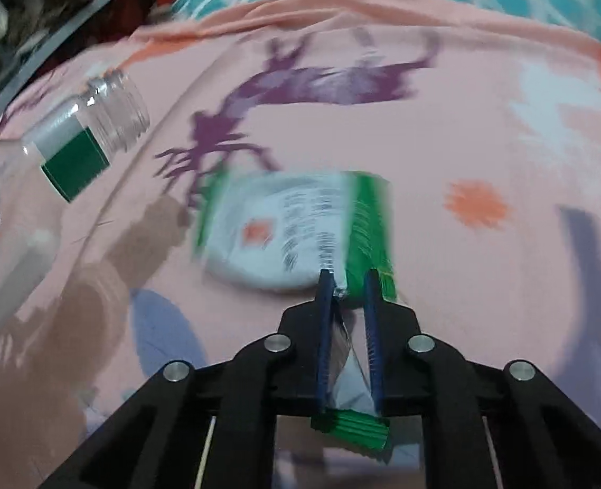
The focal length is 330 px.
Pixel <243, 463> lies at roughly 0.048 meters from the camera.
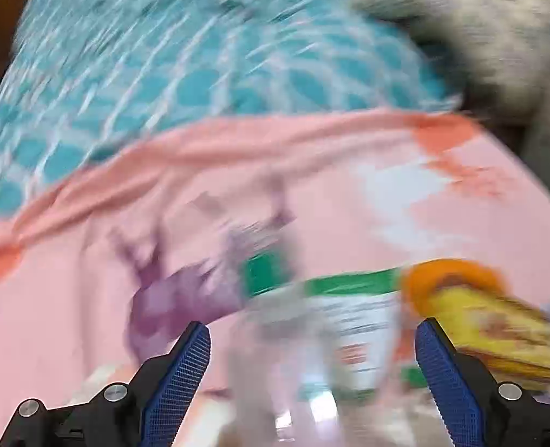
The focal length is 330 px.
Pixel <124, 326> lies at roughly 0.221 meters from the camera.
